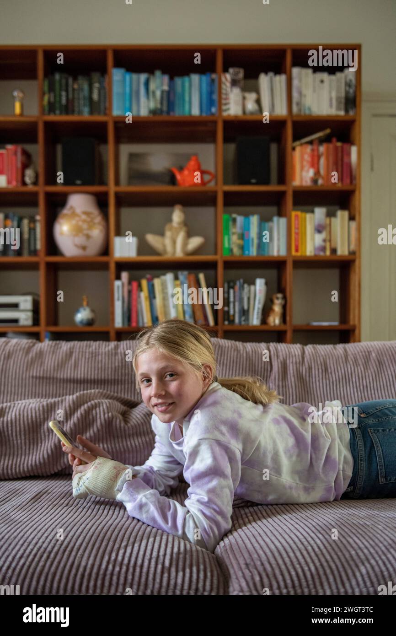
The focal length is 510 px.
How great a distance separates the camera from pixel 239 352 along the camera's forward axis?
153cm

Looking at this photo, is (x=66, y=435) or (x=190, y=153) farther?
(x=190, y=153)

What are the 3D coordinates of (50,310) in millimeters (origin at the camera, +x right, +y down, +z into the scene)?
(-808, -39, 2822)

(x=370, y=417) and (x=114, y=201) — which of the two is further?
(x=114, y=201)

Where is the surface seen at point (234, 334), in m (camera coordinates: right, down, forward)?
(0.21, 0.09, 2.90)

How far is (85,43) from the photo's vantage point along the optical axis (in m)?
2.96

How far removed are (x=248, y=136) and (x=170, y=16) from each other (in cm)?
89

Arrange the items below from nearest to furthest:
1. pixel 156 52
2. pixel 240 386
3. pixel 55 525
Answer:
1. pixel 55 525
2. pixel 240 386
3. pixel 156 52

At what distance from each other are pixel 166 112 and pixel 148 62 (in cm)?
33

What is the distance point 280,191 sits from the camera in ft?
8.74

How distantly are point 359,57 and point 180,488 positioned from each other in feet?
7.74

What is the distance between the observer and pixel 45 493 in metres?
1.20

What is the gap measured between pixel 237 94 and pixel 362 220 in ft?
3.40

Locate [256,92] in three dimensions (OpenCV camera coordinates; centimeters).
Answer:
(33, -128, 293)

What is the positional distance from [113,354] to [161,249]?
50.9 inches

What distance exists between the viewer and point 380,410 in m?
1.22

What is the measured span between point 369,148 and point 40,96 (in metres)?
1.87

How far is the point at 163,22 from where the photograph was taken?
2.96 metres

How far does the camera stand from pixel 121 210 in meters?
3.00

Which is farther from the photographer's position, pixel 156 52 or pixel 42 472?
pixel 156 52

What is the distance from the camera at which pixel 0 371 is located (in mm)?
1533

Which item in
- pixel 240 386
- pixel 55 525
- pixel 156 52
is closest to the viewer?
pixel 55 525

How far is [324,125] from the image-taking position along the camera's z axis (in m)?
2.71
